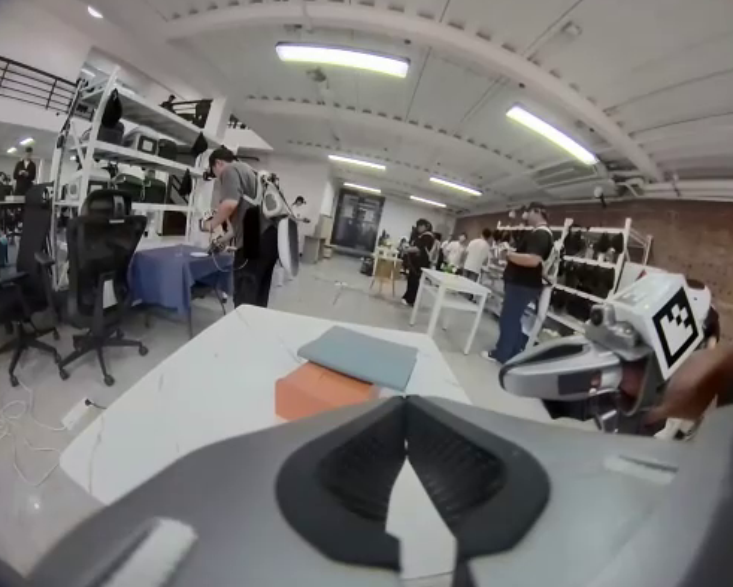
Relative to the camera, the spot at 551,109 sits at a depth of 1.46 m.
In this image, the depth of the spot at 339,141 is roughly 4.08 m.
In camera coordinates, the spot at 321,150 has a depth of 4.49 m.
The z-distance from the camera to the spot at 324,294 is 3.45 m.
